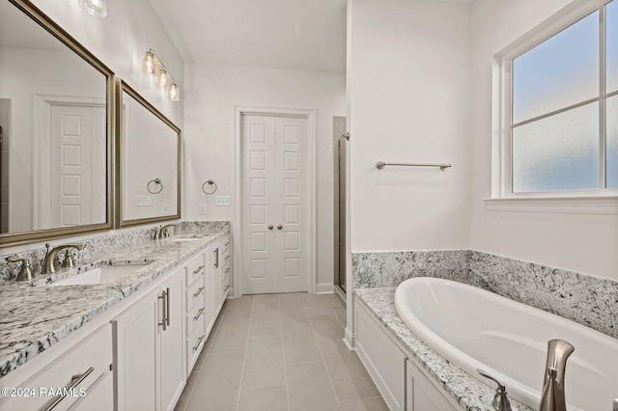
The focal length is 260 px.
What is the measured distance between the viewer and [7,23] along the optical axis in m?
1.00

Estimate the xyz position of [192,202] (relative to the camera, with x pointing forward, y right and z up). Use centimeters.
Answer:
(302, -138, 4)

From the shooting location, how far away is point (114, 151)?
5.40 feet

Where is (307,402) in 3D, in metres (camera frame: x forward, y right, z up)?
(1.48, -0.01, -1.14)

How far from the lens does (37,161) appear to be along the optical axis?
1.13 m

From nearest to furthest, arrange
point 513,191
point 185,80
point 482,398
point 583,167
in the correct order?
point 482,398 → point 583,167 → point 513,191 → point 185,80

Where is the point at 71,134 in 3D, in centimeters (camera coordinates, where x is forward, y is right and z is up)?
(133, -124, 37)

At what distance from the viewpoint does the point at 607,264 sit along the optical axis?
125 cm

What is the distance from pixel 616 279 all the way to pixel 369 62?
193 centimetres

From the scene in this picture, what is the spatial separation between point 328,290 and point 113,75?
9.71 feet

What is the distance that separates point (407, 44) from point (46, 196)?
8.23 ft

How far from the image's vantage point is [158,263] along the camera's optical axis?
129 cm

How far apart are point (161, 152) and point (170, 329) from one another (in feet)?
5.73

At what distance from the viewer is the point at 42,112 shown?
1.16m

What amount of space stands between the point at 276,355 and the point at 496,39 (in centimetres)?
287

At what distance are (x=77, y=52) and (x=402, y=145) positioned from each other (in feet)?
6.94

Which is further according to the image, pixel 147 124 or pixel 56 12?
pixel 147 124

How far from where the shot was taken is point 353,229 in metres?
1.99

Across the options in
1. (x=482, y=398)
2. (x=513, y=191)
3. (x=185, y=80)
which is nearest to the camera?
(x=482, y=398)

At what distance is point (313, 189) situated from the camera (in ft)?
10.6

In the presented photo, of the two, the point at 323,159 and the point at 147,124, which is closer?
the point at 147,124

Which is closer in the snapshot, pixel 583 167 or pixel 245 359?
pixel 583 167

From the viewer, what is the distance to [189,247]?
1766 mm
